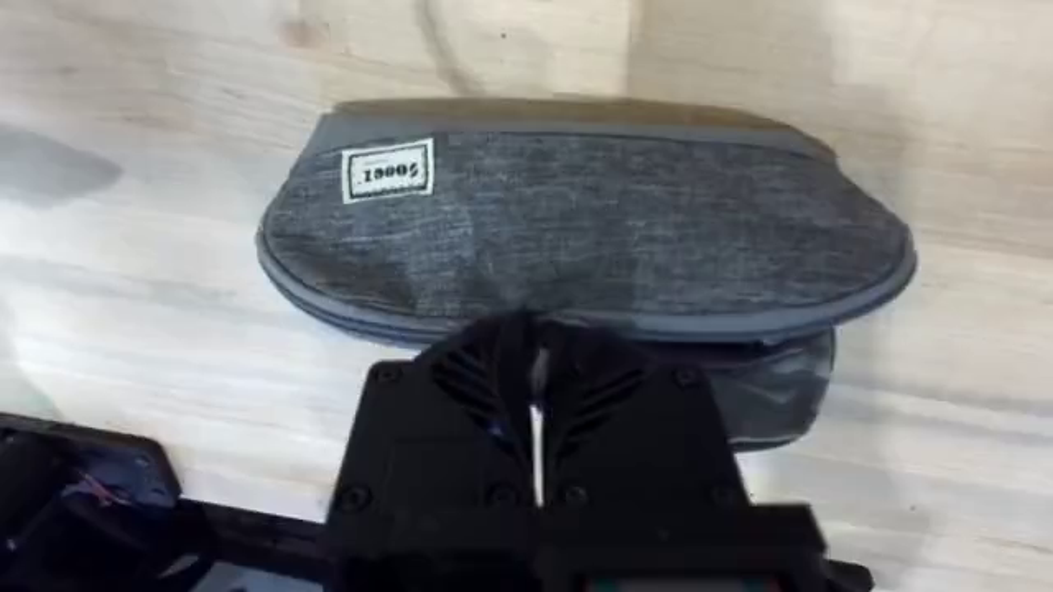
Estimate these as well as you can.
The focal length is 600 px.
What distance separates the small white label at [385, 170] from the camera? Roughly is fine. approx. 0.22m
